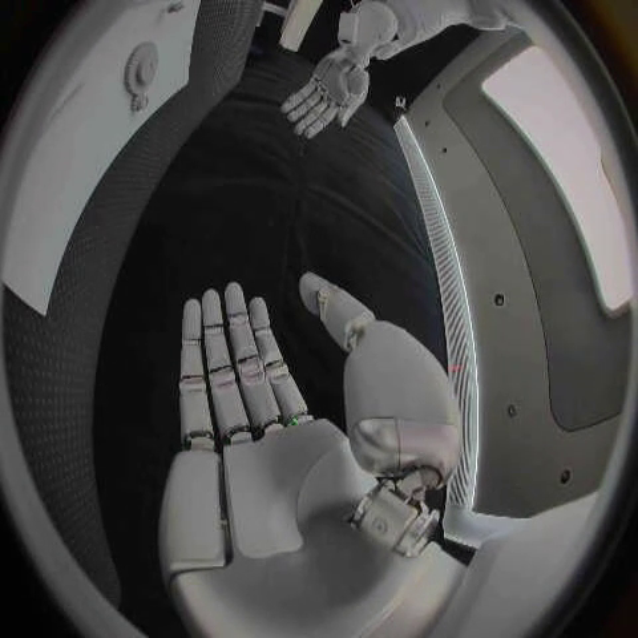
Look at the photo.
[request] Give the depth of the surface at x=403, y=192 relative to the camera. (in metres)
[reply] 1.45 m
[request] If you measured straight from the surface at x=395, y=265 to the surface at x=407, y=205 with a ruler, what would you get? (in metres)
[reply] 0.74 m
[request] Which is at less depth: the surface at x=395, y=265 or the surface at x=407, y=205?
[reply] the surface at x=395, y=265
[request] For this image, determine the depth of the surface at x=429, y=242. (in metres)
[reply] 1.40 m
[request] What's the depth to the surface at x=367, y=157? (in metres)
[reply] 1.30 m
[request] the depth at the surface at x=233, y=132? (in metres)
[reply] 0.73 m
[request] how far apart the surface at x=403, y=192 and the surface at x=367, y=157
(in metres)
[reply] 0.45 m
